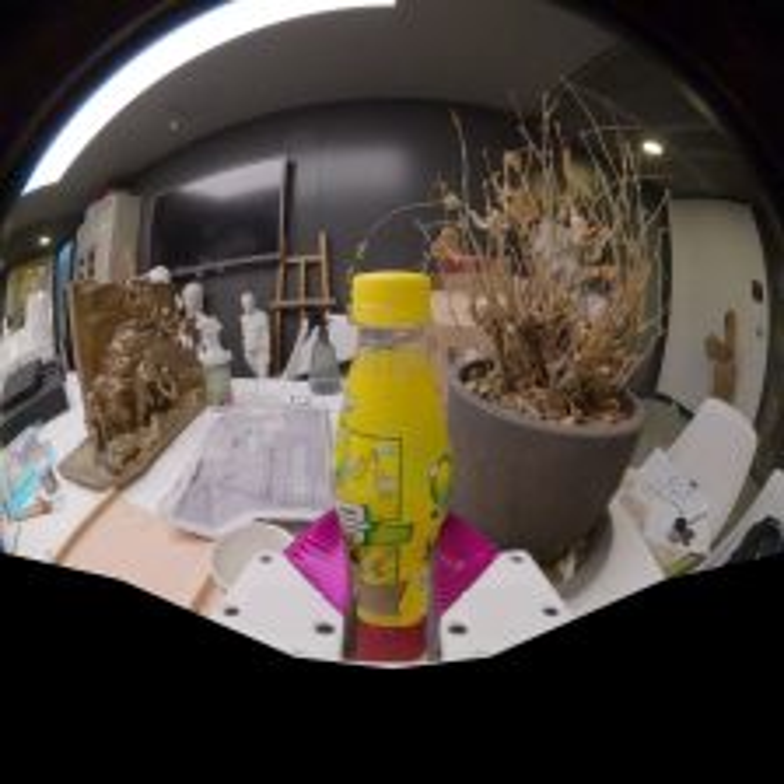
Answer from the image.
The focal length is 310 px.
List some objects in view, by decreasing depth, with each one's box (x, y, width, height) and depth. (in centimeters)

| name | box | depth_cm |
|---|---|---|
| wooden easel | [270, 231, 66, 143] | 216.9 |
| white figurine | [242, 290, 28, 88] | 204.4 |
| black television | [150, 158, 137, 118] | 193.0 |
| white figurine | [147, 266, 25, 18] | 190.6 |
| grey glass bottle | [308, 329, 32, 67] | 77.4 |
| white figurine | [200, 315, 31, 53] | 62.5 |
| white bowl | [210, 522, 84, 66] | 23.4 |

